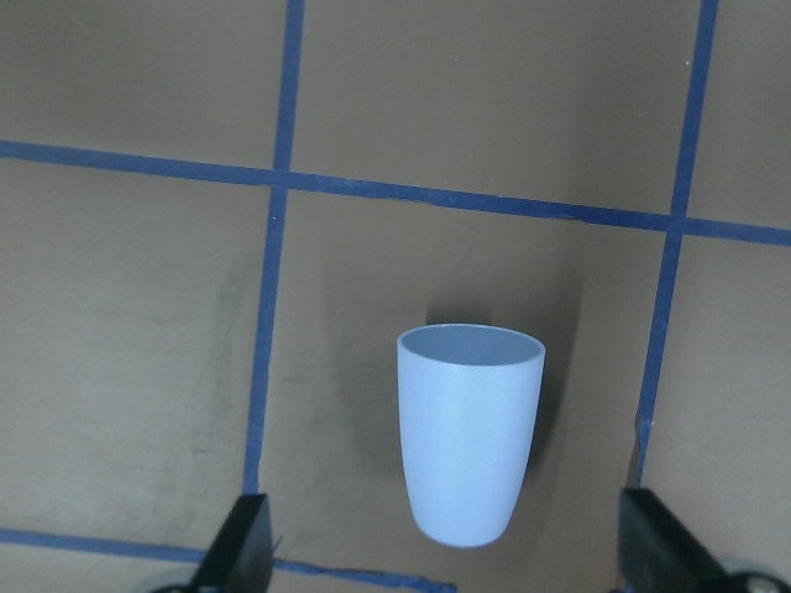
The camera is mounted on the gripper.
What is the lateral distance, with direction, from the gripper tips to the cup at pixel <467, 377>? Looks like 0.8in right.
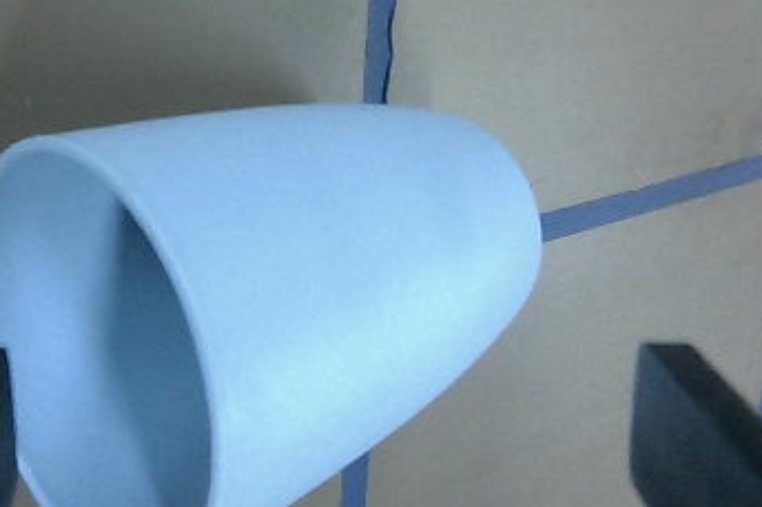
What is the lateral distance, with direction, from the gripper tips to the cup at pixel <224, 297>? Looks like 0.6in left.
